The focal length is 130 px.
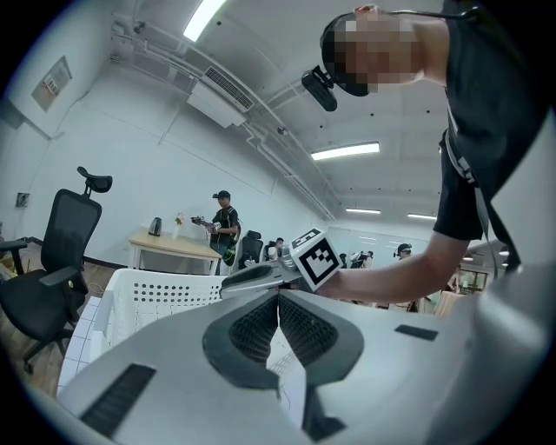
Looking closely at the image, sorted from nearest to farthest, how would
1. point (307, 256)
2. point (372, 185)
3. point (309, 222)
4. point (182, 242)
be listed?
point (307, 256) < point (182, 242) < point (372, 185) < point (309, 222)

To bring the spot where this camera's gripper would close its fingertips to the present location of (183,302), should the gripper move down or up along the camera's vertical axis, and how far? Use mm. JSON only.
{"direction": "down", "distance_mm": 130}

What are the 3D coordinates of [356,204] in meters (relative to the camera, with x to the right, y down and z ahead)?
(3.293, -0.761, 4.972)

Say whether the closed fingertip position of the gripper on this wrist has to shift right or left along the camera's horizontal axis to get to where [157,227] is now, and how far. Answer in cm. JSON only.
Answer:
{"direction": "left", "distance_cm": 147.9}

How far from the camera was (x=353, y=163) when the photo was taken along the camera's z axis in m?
3.081

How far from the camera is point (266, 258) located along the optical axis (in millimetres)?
3376

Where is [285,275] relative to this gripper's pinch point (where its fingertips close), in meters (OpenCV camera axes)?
(0.004, 0.032, 0.091)

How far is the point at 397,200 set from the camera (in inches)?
143.32

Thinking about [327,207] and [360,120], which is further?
[327,207]

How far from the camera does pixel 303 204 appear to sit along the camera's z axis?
4.609 meters

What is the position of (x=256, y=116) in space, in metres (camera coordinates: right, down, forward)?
(-0.422, -2.157, 2.199)

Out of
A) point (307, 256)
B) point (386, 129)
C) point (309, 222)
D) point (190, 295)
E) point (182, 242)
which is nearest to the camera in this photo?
point (307, 256)

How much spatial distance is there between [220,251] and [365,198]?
4.943 m

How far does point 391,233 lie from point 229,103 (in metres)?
5.950

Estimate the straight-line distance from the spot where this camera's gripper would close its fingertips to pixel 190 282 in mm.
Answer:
263

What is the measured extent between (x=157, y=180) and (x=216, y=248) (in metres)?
1.467

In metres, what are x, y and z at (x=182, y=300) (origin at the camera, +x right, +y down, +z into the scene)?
(-0.216, 0.175, 0.232)

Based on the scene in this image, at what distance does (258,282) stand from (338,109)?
296.0 cm

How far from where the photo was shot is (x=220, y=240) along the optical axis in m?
1.926

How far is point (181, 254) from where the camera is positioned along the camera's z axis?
1.176 meters

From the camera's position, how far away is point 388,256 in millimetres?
3772

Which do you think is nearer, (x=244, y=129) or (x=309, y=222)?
(x=244, y=129)

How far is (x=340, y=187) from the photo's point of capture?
4407mm

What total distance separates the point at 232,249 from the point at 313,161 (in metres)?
2.476

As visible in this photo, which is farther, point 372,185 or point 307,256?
point 372,185

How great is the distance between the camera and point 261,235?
10.936 feet

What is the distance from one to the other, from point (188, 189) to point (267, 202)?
1875 millimetres
